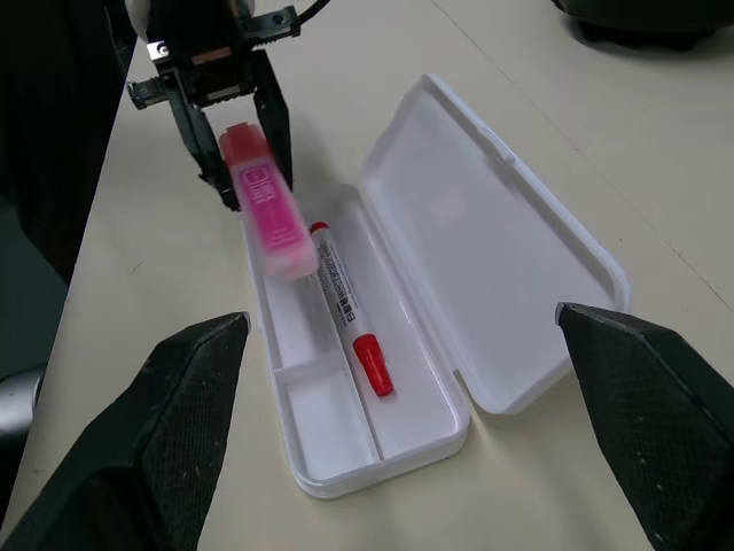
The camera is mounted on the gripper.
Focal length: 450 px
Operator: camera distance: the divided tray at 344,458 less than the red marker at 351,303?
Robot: Yep.
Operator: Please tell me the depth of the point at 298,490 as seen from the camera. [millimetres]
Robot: 202 mm.
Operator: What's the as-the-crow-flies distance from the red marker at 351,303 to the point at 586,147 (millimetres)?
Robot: 244 mm.
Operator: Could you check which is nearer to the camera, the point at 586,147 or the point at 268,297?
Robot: The point at 268,297.
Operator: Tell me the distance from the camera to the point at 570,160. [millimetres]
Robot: 349 mm.
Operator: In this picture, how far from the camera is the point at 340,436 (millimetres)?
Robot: 215 mm.
